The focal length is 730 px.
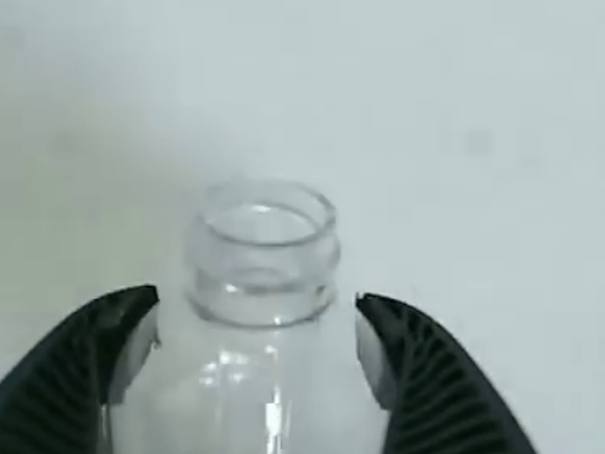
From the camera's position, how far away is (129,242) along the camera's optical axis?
0.157 m

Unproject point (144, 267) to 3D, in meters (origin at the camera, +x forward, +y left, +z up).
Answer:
(0.159, 0.035, -0.009)

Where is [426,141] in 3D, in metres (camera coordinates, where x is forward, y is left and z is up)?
(0.155, -0.026, 0.018)

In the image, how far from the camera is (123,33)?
5.63 inches

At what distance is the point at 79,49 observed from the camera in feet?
0.470

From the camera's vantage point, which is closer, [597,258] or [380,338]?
[380,338]

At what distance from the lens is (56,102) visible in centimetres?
14.6

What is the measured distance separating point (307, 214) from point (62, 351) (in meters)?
0.064

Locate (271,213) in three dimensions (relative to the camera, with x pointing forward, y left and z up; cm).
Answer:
(15.6, 0.7, 0.3)

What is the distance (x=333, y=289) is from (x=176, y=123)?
1.92 inches

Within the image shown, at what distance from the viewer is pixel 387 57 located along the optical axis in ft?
0.487

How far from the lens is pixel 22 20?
0.141 m

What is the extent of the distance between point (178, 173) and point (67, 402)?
64mm

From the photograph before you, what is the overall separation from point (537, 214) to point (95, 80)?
97 mm

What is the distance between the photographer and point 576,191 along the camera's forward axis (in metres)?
0.161

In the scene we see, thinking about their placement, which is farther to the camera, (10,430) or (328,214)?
(328,214)

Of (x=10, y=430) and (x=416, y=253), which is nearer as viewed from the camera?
(x=10, y=430)

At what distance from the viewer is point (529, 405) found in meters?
0.179

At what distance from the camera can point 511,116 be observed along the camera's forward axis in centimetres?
15.5

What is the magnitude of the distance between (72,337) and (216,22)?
0.067 m
